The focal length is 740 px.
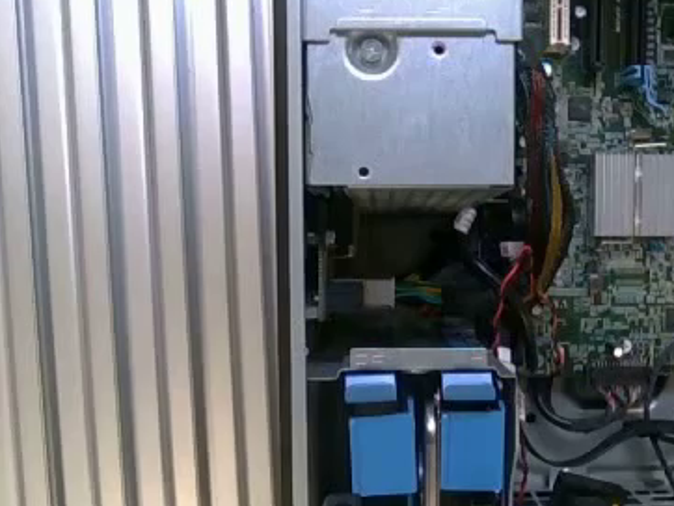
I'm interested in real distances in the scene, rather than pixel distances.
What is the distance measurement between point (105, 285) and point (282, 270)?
0.677ft

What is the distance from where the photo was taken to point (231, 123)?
0.400 meters

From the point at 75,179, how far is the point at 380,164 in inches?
9.15

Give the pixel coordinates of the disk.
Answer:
[471,443]

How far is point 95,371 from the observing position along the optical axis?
1.323 ft

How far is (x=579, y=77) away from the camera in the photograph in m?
0.365

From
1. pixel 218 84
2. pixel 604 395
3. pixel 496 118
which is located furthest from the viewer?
pixel 218 84

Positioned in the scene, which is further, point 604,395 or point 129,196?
point 129,196

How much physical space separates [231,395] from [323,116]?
21.7cm

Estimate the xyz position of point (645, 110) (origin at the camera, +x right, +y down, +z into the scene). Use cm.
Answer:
(15.5, -7.2, 36.3)

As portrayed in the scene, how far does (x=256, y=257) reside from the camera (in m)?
0.400

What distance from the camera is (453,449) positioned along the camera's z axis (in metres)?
0.233

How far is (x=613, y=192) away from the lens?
358mm

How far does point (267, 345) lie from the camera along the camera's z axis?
400 mm

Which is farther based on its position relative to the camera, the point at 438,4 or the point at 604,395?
the point at 604,395

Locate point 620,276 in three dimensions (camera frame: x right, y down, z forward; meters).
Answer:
(0.145, 0.012, 0.364)

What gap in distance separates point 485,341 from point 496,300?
0.064 feet

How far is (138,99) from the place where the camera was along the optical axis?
402 millimetres
